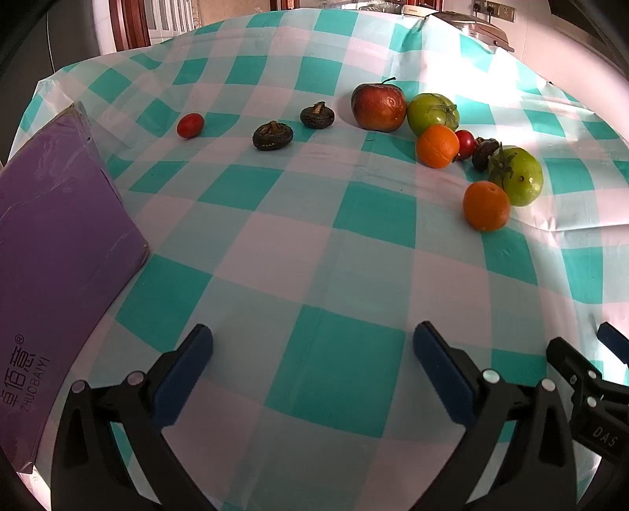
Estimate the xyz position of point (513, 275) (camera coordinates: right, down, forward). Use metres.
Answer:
(0.141, 0.011, 0.128)

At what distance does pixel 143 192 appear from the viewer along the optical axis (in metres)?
0.183

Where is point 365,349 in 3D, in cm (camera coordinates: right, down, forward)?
(2.4, 4.1, 10.6)

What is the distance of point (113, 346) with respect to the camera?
0.099m

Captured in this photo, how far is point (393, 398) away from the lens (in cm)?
9.2

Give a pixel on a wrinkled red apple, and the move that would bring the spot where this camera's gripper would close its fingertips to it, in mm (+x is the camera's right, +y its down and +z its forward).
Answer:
(378, 107), offset (66, -190, 74)

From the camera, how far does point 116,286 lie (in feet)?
0.359

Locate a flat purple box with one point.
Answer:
[59, 252]

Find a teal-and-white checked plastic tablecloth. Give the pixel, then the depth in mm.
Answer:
(314, 244), 143 mm

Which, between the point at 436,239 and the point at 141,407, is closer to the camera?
the point at 141,407

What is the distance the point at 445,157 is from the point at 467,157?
0.058 metres

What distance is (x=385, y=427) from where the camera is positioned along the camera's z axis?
8.4 centimetres

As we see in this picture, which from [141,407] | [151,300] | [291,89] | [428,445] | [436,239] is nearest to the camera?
[141,407]

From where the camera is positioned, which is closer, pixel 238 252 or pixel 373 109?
pixel 238 252

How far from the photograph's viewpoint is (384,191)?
17.4 cm

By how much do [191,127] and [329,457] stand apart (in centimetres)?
32.4

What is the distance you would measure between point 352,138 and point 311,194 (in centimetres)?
10.4

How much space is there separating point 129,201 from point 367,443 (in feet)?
0.845

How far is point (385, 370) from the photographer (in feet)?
0.328

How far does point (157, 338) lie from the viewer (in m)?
0.106
